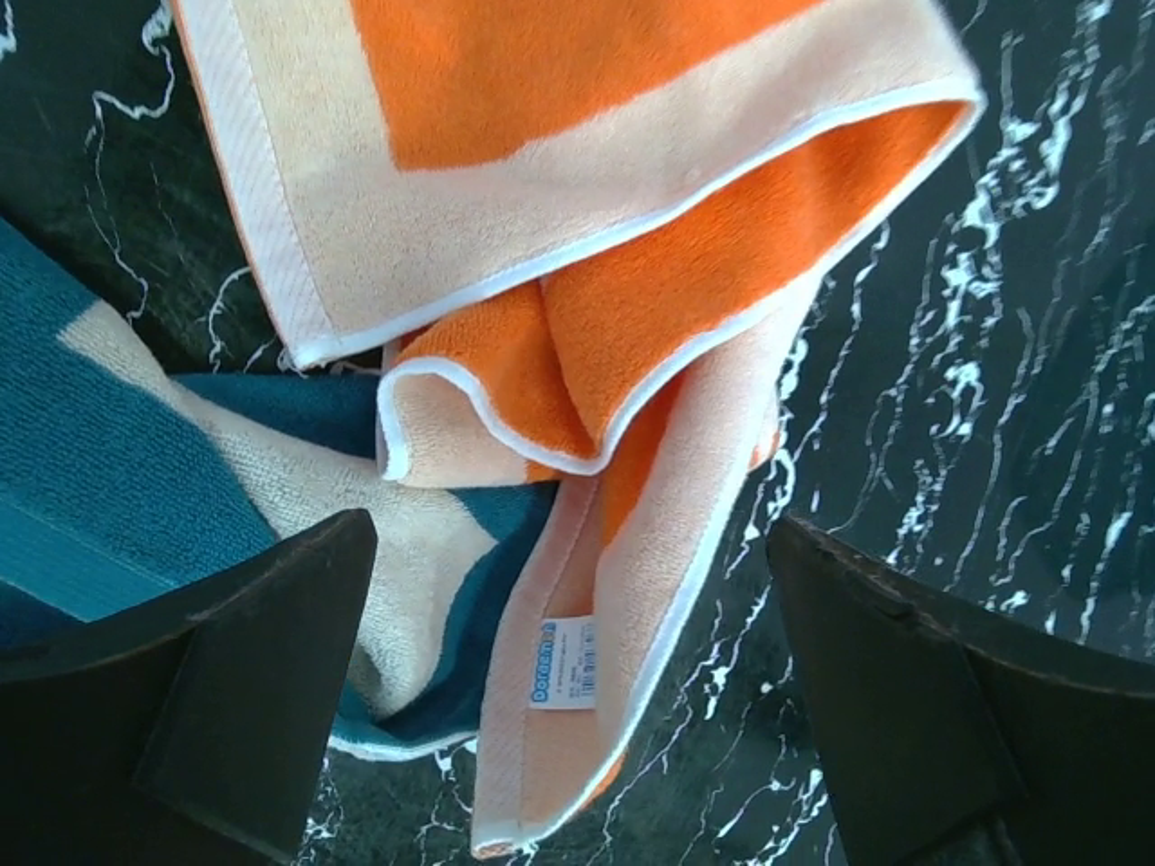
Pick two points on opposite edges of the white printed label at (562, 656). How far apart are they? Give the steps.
Real size ≈ 3.3 cm
Edges: (562, 619), (562, 709)
Apparent size = 709 - 619 = 90 px
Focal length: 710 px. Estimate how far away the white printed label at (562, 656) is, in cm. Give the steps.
Depth = focal length × real size / apparent size = 710 × 3.3 / 90 = 26.0 cm
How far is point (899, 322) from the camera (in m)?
0.347
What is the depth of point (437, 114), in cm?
22.5
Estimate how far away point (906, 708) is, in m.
0.088
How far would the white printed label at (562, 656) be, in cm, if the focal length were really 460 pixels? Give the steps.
Depth = focal length × real size / apparent size = 460 × 3.3 / 90 = 16.9 cm
